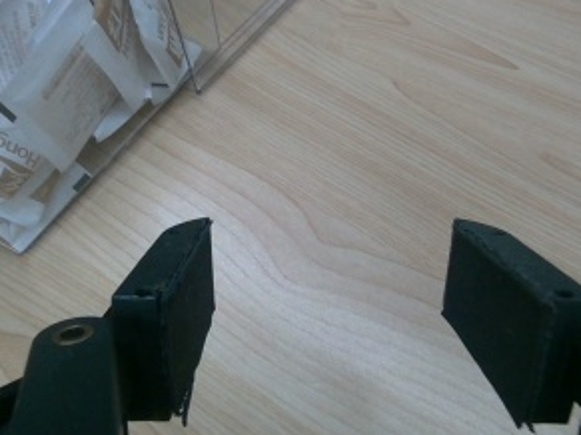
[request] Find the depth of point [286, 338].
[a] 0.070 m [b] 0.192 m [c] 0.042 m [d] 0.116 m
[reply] [b] 0.192 m
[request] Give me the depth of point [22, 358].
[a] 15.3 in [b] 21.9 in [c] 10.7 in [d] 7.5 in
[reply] [d] 7.5 in
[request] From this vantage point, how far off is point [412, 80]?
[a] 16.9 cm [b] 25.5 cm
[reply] [b] 25.5 cm
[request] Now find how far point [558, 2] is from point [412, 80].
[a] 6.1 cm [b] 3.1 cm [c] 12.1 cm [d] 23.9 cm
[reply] [c] 12.1 cm
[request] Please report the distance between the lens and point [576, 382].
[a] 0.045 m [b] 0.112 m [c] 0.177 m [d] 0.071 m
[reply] [d] 0.071 m
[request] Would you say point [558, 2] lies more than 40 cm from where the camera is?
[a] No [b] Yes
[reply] [a] No
